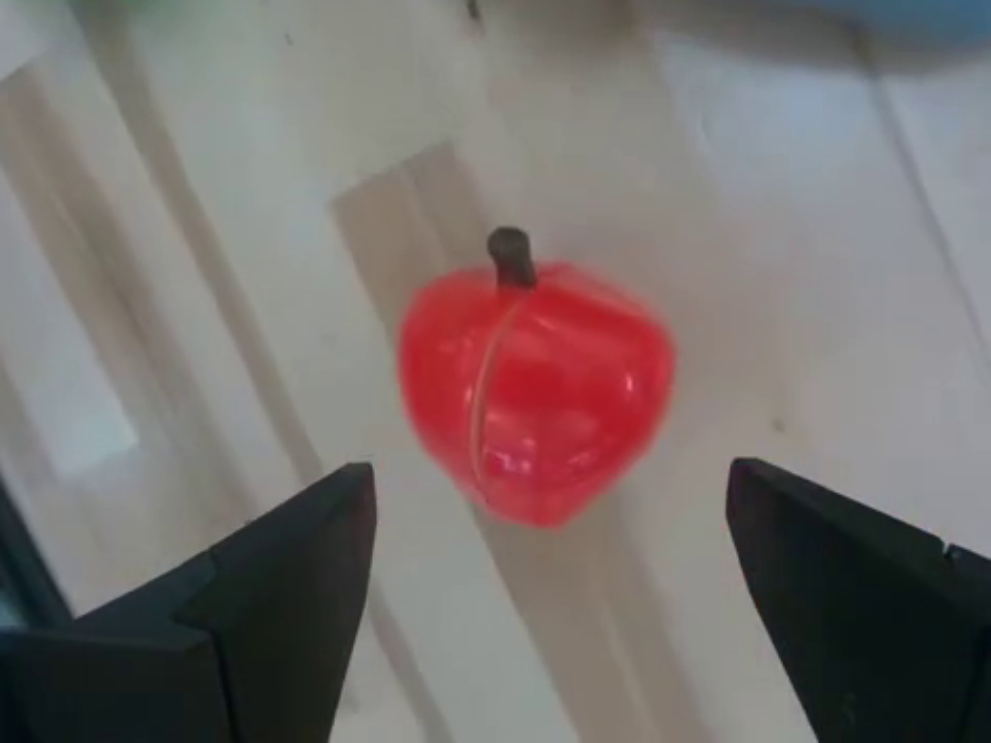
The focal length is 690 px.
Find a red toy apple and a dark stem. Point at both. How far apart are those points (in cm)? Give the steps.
Red toy apple: at (535, 354), depth ≈ 12.7 cm
Dark stem: at (512, 247), depth ≈ 13.4 cm
Gap in the image plane ≈ 2.2 cm
Depth gap = 13.4 − 12.7 = 0.7 cm
Distance = √(gap in the image plane² + depth gap²) = √(2.2² + 0.7²) = 2.3 cm
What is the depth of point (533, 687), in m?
0.194
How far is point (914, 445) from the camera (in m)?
0.164
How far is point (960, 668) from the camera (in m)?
0.060
